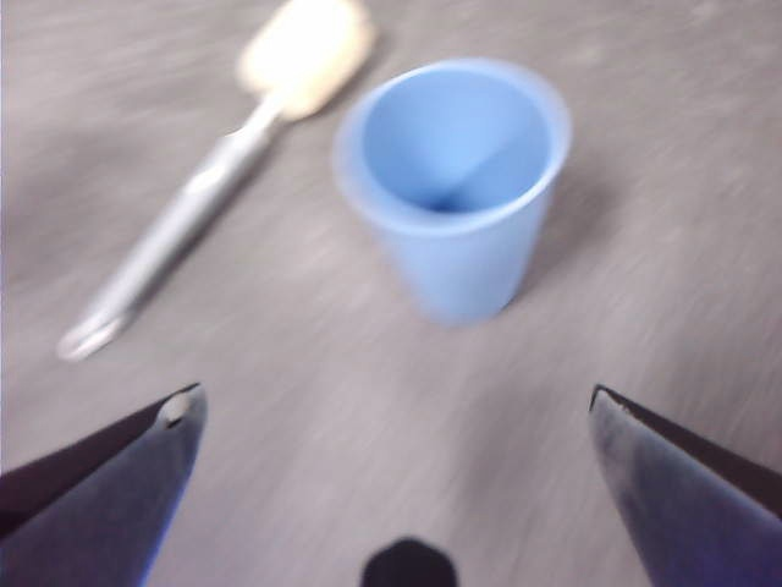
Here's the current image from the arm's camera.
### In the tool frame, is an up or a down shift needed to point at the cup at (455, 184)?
up

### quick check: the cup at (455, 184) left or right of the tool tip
right

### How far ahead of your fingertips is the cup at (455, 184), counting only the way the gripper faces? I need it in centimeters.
15.6

